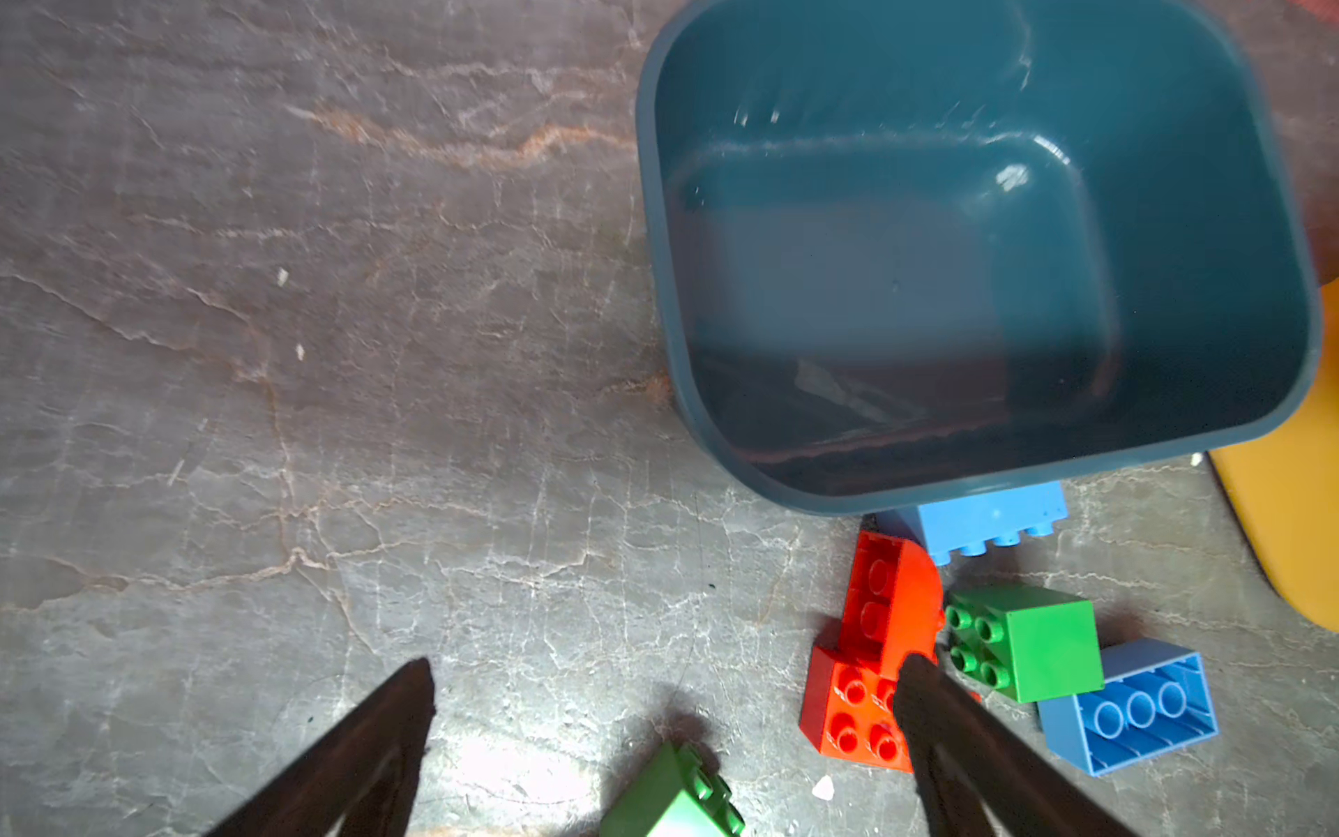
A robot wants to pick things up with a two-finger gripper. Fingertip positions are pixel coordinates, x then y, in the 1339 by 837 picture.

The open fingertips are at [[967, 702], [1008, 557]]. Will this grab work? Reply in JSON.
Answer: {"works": true}

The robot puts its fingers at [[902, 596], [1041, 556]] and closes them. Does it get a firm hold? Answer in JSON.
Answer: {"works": false, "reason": "slips"}

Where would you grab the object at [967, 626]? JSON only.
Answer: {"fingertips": [[992, 568], [1007, 702]]}

